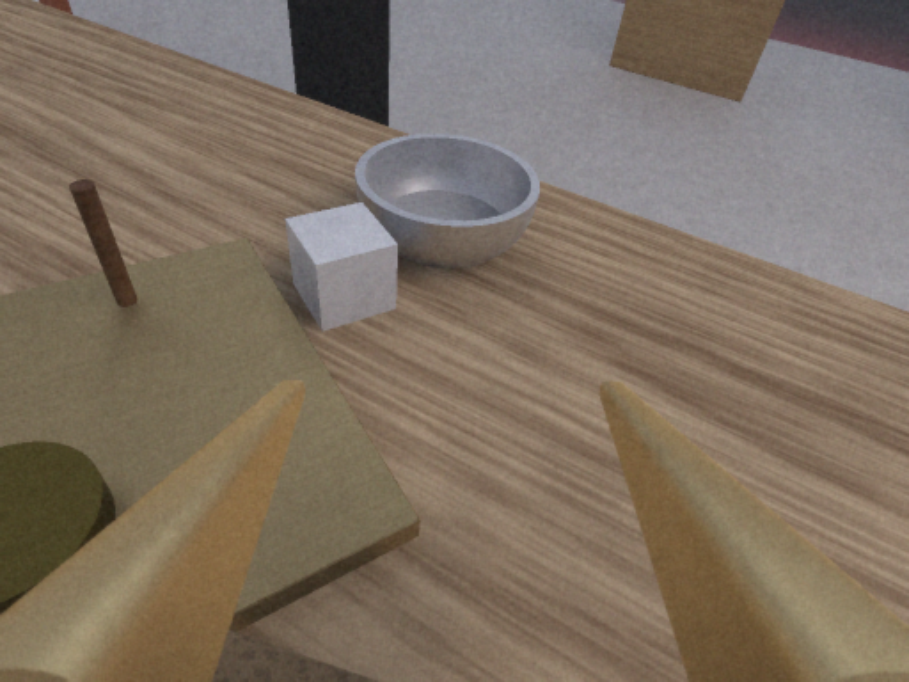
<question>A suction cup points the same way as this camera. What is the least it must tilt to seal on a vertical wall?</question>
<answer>about 44 deg</answer>
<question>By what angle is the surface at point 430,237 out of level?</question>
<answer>about 86 deg</answer>
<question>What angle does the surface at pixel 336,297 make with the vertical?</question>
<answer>about 0 deg</answer>
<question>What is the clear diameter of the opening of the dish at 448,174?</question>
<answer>about 8.1 centimeters</answer>
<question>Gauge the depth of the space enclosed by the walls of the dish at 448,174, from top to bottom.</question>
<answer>about 2.7 centimeters</answer>
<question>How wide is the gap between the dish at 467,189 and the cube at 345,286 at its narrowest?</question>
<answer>about 0.5 centimeters</answer>
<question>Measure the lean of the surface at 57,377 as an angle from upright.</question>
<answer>about 90 deg</answer>
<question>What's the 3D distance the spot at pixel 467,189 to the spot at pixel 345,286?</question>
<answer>about 11.9 centimeters</answer>
